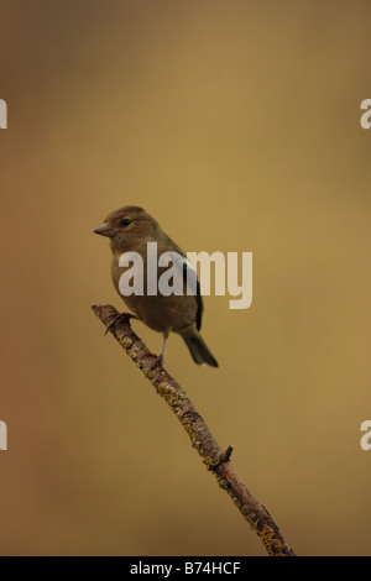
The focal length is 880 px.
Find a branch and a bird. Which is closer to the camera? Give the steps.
Branch: pixel (196, 430), depth ~ 60.3 cm
Bird: pixel (157, 304), depth ~ 71.0 cm
Depths: 60.3 < 71.0
Closer: branch
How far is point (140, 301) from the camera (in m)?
0.70
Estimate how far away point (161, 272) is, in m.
0.71
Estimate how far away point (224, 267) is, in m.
0.90
